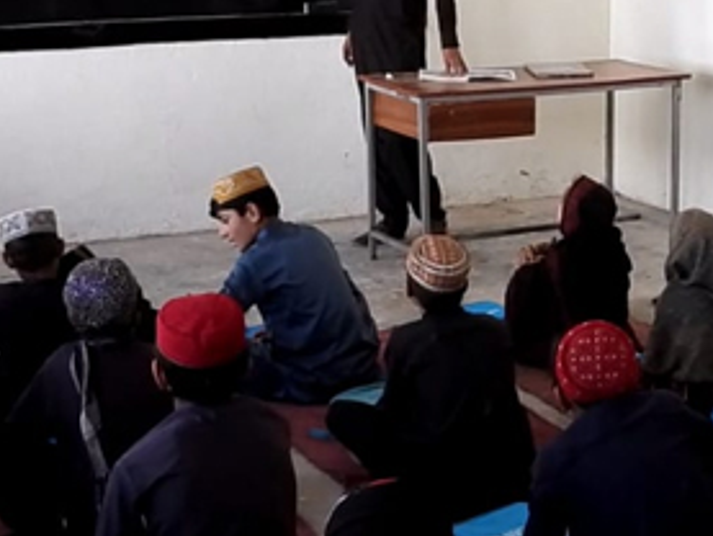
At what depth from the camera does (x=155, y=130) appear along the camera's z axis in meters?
6.59

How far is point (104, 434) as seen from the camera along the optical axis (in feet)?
10.6

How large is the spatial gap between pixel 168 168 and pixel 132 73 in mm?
435

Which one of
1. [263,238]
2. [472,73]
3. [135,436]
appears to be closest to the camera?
[135,436]

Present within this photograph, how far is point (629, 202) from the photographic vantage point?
7140 mm

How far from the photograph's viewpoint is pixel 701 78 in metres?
6.54

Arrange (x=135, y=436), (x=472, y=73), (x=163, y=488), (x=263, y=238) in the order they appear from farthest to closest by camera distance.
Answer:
(x=472, y=73) → (x=263, y=238) → (x=135, y=436) → (x=163, y=488)

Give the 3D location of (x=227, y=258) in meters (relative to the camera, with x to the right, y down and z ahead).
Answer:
(-0.51, -0.04, 6.17)

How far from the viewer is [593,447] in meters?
2.71

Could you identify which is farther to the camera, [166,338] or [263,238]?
[263,238]

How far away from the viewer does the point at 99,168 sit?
6.55 m

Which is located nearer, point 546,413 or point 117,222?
point 546,413

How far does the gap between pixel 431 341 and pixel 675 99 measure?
3.02 m

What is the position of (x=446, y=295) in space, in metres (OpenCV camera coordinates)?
(0.20, 0.06, 3.45)

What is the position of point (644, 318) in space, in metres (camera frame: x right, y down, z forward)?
(0.98, 0.17, 5.19)

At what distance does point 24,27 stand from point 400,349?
3419mm

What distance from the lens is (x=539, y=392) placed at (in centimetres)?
444

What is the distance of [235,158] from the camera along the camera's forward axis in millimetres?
6725

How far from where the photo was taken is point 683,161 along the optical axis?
675 cm

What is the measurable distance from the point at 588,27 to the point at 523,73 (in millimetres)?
1241

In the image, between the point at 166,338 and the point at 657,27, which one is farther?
the point at 657,27

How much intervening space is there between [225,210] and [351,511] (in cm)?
223

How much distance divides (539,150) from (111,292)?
431cm
